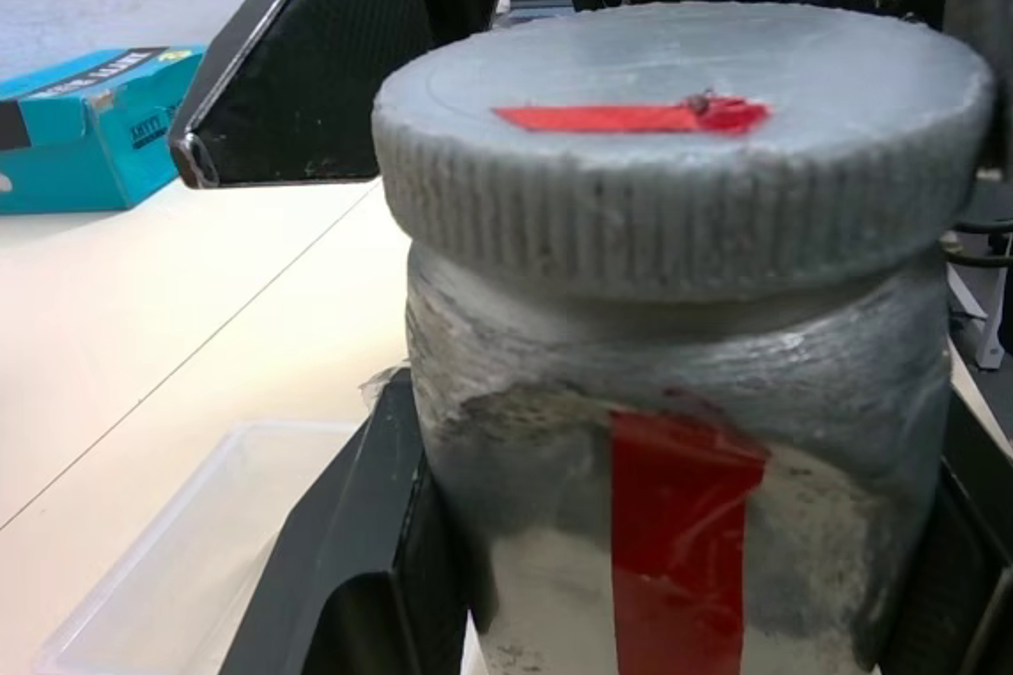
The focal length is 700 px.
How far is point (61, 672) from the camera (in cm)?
20.3
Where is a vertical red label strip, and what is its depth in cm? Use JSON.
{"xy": [682, 472], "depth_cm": 5.6}
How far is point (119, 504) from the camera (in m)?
0.299
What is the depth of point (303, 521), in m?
0.065
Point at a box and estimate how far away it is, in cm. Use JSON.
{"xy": [84, 123], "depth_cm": 55.1}
